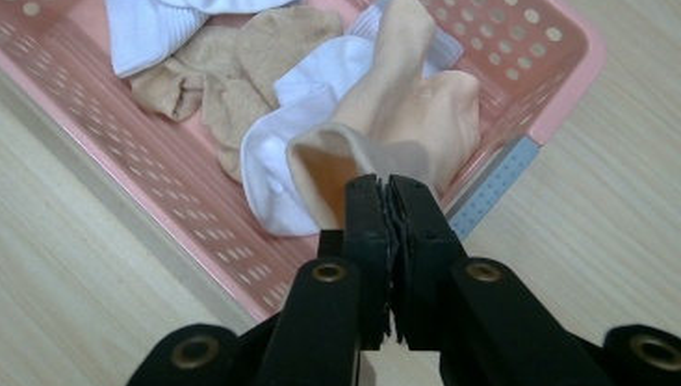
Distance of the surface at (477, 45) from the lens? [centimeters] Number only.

25.7

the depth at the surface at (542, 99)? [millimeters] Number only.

204

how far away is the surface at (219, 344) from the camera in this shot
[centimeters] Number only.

5.8

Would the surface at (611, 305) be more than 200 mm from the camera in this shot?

Yes.

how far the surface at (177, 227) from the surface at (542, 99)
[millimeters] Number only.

189

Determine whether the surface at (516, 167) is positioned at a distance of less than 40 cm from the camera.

Yes.

